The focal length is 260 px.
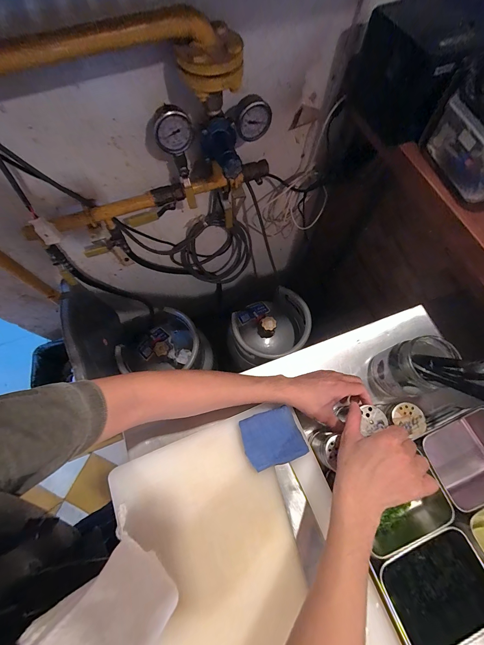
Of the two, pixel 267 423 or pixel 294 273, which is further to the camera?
pixel 294 273

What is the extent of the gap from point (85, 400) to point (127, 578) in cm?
16.3

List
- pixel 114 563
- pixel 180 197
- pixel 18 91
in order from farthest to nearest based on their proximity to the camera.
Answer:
pixel 180 197 > pixel 18 91 > pixel 114 563

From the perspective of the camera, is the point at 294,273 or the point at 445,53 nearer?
the point at 445,53

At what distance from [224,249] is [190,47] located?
20.73 inches

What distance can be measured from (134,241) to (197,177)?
9.36 inches

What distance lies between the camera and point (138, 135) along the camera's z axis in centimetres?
47.2

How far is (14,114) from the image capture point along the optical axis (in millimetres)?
394

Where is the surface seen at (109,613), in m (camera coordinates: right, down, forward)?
(-0.100, 0.220, 0.199)

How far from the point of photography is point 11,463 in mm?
207

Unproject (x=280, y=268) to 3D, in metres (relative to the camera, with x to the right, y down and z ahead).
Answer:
(0.166, -0.232, 1.130)

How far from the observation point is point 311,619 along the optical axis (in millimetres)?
234

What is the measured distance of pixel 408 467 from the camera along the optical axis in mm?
295

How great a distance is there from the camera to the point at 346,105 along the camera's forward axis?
0.54m

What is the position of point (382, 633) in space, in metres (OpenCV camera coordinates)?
(0.184, 0.407, 0.343)

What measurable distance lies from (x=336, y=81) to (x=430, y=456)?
73.9 cm

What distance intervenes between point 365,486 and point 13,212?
29.79 inches

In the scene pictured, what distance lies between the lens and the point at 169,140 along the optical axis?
449 mm

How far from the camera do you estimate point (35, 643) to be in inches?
6.41

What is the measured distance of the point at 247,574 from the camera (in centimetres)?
35.1

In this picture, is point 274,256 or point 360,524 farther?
point 274,256

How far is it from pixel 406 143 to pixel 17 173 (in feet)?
2.25

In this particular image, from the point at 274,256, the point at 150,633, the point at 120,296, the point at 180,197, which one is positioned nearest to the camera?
the point at 150,633
